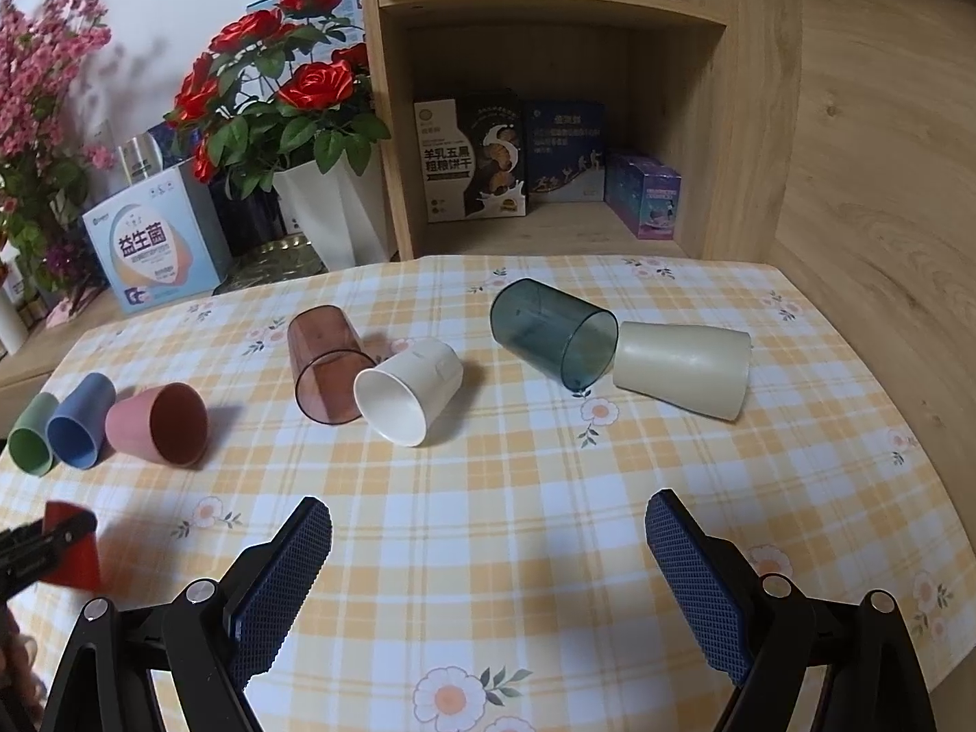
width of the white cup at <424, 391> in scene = 54 mm.
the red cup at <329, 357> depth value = 293 mm.
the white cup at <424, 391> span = 84 mm.
